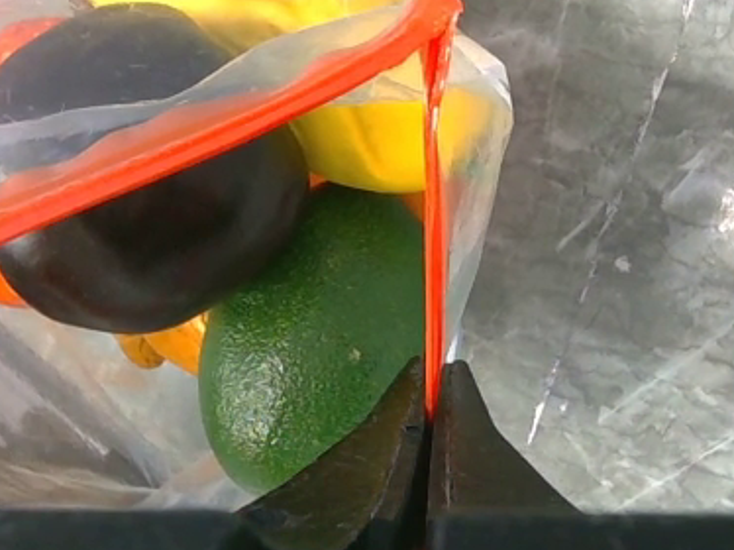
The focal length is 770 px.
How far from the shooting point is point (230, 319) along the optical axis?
0.179 meters

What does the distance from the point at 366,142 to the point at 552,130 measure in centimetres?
9.9

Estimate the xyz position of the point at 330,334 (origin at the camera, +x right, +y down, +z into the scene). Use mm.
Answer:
(-8, 13, 170)

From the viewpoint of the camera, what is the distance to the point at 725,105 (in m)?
0.203

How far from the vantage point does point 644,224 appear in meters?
0.229

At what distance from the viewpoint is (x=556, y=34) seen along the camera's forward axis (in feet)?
0.753

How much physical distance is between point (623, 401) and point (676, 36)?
0.393ft

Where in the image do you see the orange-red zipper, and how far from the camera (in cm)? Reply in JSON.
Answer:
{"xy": [114, 164], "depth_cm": 12.7}

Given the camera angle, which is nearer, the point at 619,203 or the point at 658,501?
the point at 619,203

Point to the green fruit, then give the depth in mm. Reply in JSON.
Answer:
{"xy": [313, 344], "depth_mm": 170}

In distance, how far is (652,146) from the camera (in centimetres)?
22.0

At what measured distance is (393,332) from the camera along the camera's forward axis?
0.567 ft

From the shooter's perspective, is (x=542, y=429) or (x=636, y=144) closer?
(x=636, y=144)

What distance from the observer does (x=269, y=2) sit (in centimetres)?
16.1

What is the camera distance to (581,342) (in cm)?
25.7

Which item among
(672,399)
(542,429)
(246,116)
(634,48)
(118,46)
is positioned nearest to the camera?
(246,116)

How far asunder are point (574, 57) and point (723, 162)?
0.179 feet

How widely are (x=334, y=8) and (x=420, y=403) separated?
0.085 meters

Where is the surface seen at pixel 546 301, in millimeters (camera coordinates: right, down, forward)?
(62, 9, 262)
